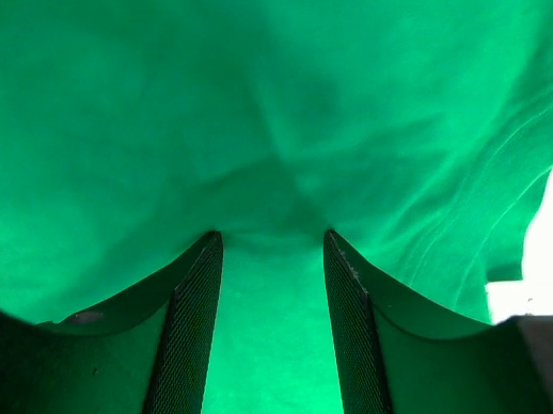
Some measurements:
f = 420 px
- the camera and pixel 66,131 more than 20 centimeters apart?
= no
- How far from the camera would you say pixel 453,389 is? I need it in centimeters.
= 4.9
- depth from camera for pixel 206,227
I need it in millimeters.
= 148
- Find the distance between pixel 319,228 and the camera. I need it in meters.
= 0.154
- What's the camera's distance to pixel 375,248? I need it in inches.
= 6.3
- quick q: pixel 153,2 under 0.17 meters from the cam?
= yes
